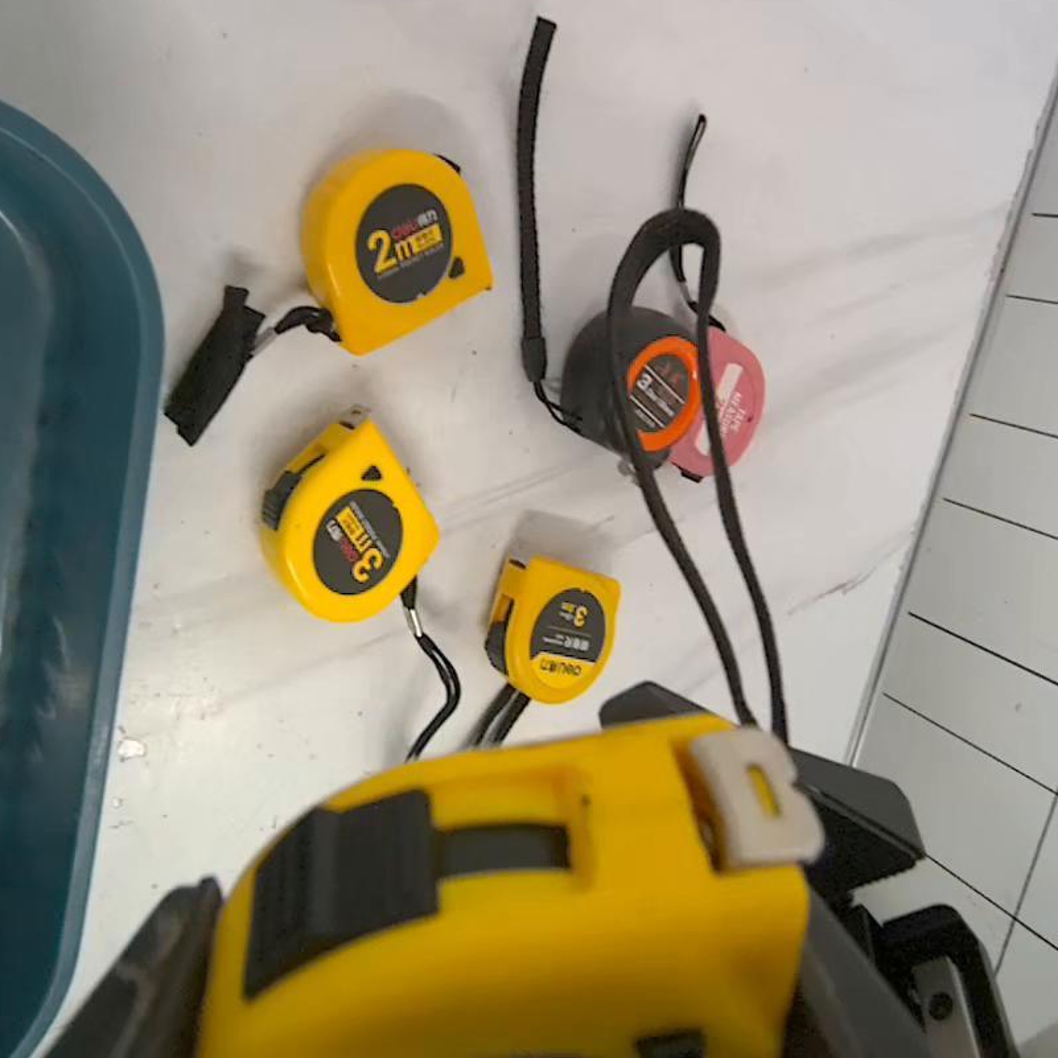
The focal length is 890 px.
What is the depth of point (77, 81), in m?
0.244
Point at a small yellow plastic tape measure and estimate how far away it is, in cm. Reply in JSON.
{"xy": [392, 245], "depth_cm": 28.1}
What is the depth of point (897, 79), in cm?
45.5
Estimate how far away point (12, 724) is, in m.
0.266
